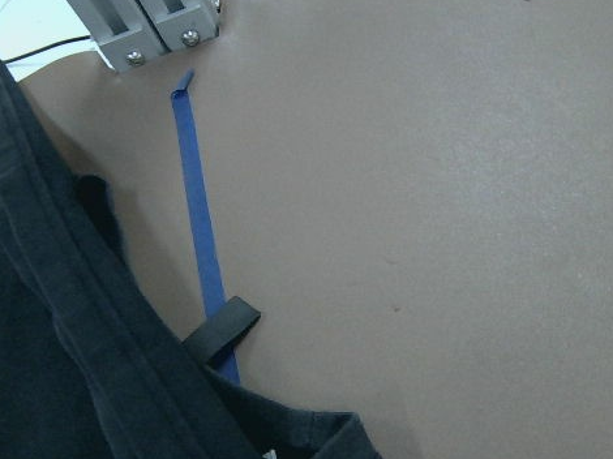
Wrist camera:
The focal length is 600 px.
true distance the point at (x=140, y=360) to the point at (x=360, y=404): 8.8 cm
the point at (x=584, y=50)/the point at (x=140, y=360) farther from lens: the point at (x=584, y=50)
closest to lens, the point at (x=360, y=404) or the point at (x=11, y=365): the point at (x=360, y=404)
the point at (x=282, y=224) depth estimate: 27.5 cm
lens-to-point at (x=41, y=442) distance: 24.8 cm
depth to the point at (x=123, y=148): 32.5 cm
Euclidean distance the point at (x=41, y=442) to the point at (x=584, y=50): 29.6 cm
